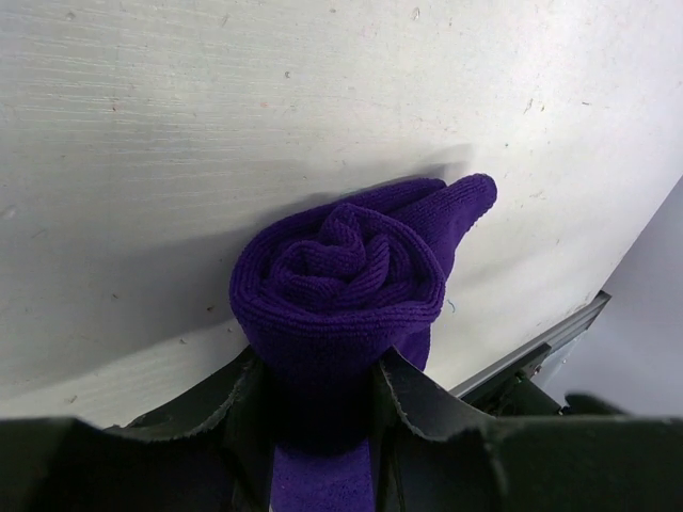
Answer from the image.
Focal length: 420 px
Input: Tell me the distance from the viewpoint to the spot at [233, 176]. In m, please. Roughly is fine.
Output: 0.12
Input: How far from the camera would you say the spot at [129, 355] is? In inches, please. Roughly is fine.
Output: 5
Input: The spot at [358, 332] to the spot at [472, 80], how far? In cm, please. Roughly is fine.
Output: 12
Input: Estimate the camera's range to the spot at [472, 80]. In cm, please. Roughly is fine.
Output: 16
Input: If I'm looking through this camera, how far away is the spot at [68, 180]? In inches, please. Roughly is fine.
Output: 4
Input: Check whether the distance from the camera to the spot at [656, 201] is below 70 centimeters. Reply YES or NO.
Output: YES
